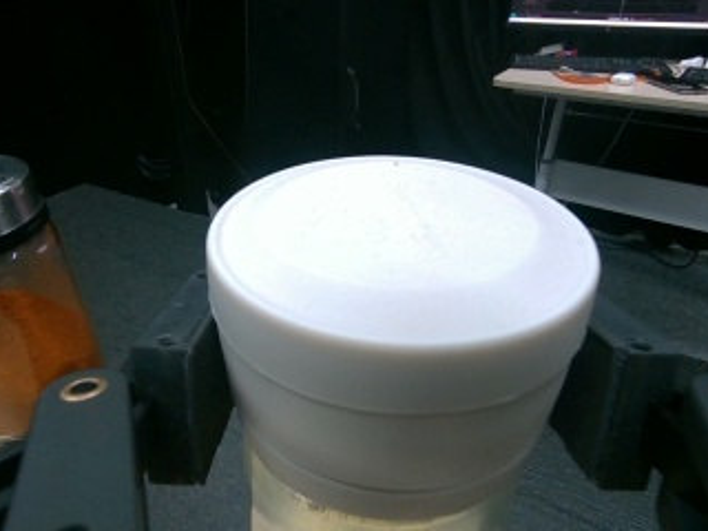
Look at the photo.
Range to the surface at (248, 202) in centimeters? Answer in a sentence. The camera is 8.0 centimeters from the surface at (248, 202).
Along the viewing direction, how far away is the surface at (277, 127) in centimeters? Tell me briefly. Looks like 172.2 centimeters.
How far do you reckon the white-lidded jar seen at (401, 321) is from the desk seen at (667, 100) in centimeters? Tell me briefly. Roughly 154.6 centimeters.
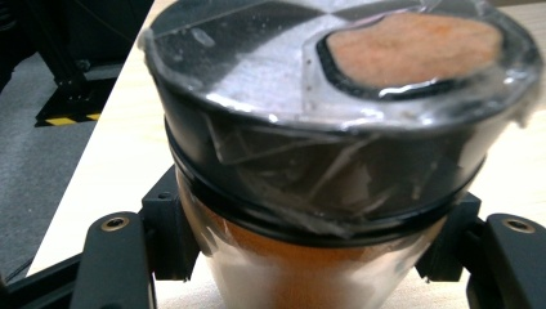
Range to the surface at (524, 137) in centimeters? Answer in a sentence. The camera is 21.1 centimeters from the surface at (524, 137).
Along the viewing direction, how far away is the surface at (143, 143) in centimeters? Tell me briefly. Looks like 21.9 centimeters.
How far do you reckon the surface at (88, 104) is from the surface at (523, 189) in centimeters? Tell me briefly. Roughly 137.1 centimeters.
